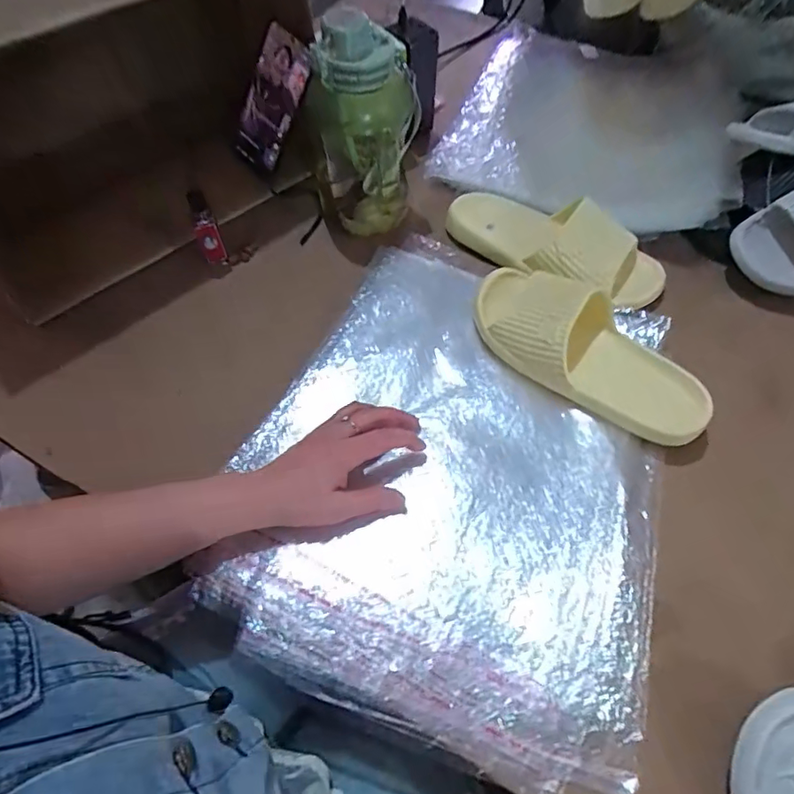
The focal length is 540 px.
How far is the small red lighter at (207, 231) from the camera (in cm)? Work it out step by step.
Edge pixels: (191, 189), (218, 264)
True span parallel to the image plane ≈ 8.7 cm
Span in pixels = √((218 − 191)² + (264 − 189)²) = 80 px
Distance from the camera = focal length × true span ÷ span in pixels = 540 × 8.7 ÷ 80 = 58.7 cm
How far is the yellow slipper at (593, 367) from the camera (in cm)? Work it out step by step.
Edge pixels: (478, 290), (712, 415)
True span parallel to the image plane ≈ 25.2 cm
Span in pixels = √((712 − 478)² + (415 − 290)²) = 265 px
Distance from the camera = focal length × true span ÷ span in pixels = 540 × 25.2 ÷ 265 = 51.4 cm
